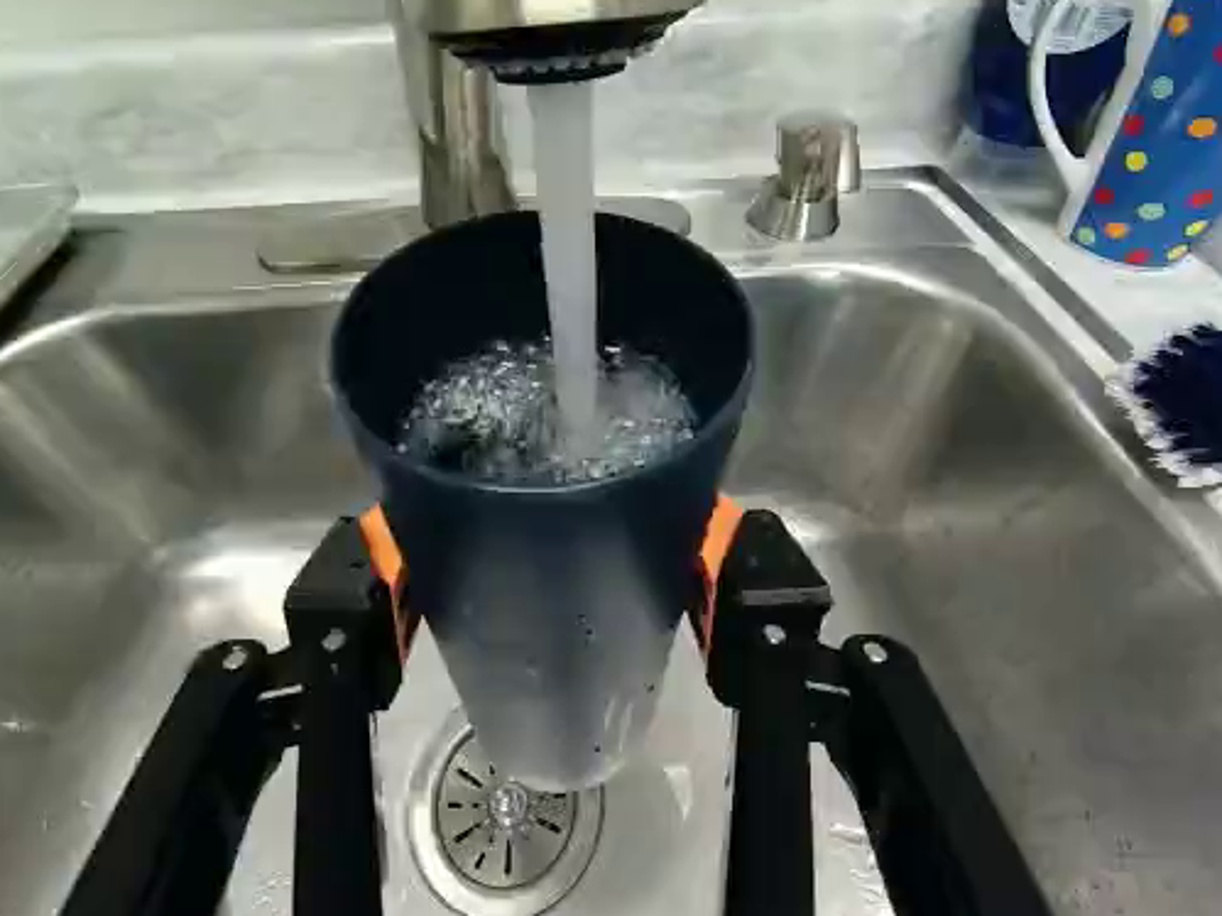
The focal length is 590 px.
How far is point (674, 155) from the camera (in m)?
0.410
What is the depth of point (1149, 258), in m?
0.308
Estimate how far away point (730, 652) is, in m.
0.128
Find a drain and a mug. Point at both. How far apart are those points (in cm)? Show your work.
Drain: pixel (503, 848), depth ≈ 33.1 cm
Mug: pixel (1208, 96), depth ≈ 25.1 cm
Offset in the image plane ≈ 50.7 cm
Depth offset = 33.1 − 25.1 = 8.0 cm
Straight-line distance = √(offset in the image plane² + depth offset²) = √(50.7² + 8.0²) = 51.3 cm
